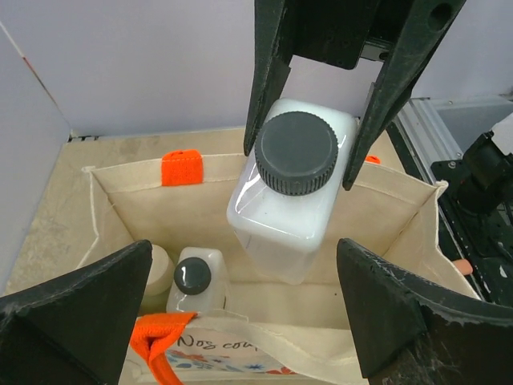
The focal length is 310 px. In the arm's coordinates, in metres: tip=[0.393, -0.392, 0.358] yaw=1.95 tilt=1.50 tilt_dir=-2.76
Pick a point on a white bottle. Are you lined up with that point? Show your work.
White bottle: at (284, 196)
Going straight down, the gripper lands at: (243, 247)
Error right in the picture ≈ 0.019 m
Error up in the picture ≈ 0.011 m
Picture right, in the arm's axes = (cos(yaw), sin(yaw)) = (cos(1.95), sin(1.95)) = (-0.370, 0.929)
Picture up, in the arm's axes = (-sin(yaw), cos(yaw)) = (-0.929, -0.370)
Move = error right × picture right + error up × picture up = 0.019 × (-0.370, 0.929) + 0.011 × (-0.929, -0.370) = (-0.017, 0.014) m
Target = tip + move = (0.393, -0.392) + (-0.017, 0.014) = (0.376, -0.378) m
Length of the move = √((-0.017)² + 0.014²) = 0.022 m
Lined up (within 0.02 m)? 0.022 ≥ 0.02, so no
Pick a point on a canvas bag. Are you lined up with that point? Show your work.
Canvas bag: at (280, 328)
Going straight down, the gripper lands at: (243, 247)
Error right in the picture ≈ 0.017 m
Error up in the picture ≈ 0.001 m
Picture right, in the arm's axes = (cos(yaw), sin(yaw)) = (cos(1.95), sin(1.95)) = (-0.370, 0.929)
Picture up, in the arm's axes = (-sin(yaw), cos(yaw)) = (-0.929, -0.370)
Move = error right × picture right + error up × picture up = 0.017 × (-0.370, 0.929) + 0.001 × (-0.929, -0.370) = (-0.007, 0.015) m
Target = tip + move = (0.393, -0.392) + (-0.007, 0.015) = (0.386, -0.377) m
Length of the move = √((-0.007)² + 0.015²) = 0.017 m
Lined up (within 0.02 m)? 0.017 < 0.02, so yes
